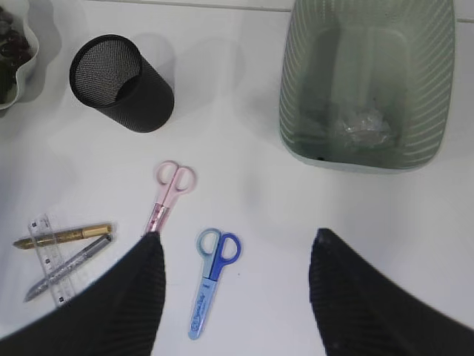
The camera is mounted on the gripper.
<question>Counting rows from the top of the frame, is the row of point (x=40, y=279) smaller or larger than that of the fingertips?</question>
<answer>The row number is larger for point (x=40, y=279).</answer>
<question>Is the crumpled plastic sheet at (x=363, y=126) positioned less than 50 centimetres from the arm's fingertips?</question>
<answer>yes</answer>
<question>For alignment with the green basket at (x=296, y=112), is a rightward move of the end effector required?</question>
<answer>yes</answer>
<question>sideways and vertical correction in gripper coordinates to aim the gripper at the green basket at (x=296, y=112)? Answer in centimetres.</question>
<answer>The in-plane displacement from the gripper axis to the green basket at (x=296, y=112) amounts to 8.1 centimetres to the right and 5.3 centimetres down.</answer>
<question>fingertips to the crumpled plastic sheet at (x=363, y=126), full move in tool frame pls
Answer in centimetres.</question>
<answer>You'd move 14.0 centimetres to the right, 5.0 centimetres down and 26.2 centimetres forward.</answer>
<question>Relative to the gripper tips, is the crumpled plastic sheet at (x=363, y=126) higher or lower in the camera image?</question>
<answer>In the camera image, the crumpled plastic sheet at (x=363, y=126) appears higher than the gripper tips.</answer>
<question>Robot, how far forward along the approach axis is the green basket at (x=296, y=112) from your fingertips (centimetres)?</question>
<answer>That'd be 32.5 centimetres.</answer>
